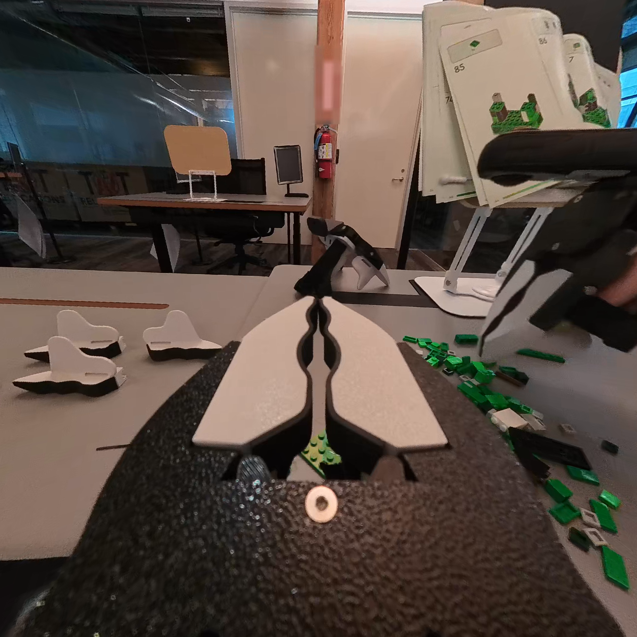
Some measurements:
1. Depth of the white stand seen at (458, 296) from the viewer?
450 millimetres from the camera.
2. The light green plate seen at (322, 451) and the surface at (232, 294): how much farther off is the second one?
I'd say 312 millimetres.
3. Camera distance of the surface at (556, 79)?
Maybe 279 millimetres.
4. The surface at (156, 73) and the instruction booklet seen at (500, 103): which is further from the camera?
It's the surface at (156, 73).
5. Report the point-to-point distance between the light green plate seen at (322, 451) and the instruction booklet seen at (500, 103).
That's roughly 376 millimetres.
